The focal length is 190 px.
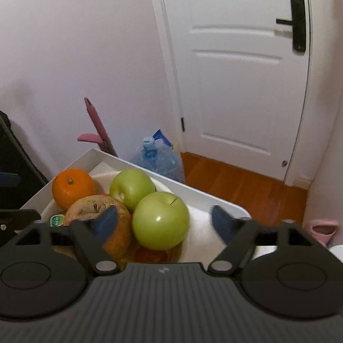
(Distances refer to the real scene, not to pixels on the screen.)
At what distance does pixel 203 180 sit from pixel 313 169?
74.0 cm

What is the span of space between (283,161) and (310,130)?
286mm

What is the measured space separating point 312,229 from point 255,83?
2.460 feet

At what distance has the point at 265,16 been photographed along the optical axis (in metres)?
0.599

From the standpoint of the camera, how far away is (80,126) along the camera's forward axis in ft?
2.523

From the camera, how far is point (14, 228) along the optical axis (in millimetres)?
118

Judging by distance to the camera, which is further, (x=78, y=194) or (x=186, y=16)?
(x=186, y=16)

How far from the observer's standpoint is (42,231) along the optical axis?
7.4cm

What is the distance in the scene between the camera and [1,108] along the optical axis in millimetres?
447

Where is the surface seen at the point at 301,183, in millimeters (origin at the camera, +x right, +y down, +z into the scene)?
(848, 86, 1079)

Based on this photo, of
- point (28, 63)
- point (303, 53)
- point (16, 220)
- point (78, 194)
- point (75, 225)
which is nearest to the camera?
point (75, 225)

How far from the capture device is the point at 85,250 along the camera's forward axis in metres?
0.065

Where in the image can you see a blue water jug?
(160,158)

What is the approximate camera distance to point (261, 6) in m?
0.573

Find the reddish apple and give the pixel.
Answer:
(96, 211)

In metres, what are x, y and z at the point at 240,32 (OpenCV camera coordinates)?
(0.343, -0.658, 0.728)

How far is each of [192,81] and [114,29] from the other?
21.71 inches

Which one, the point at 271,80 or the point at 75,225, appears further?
the point at 271,80

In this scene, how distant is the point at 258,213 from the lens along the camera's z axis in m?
1.069
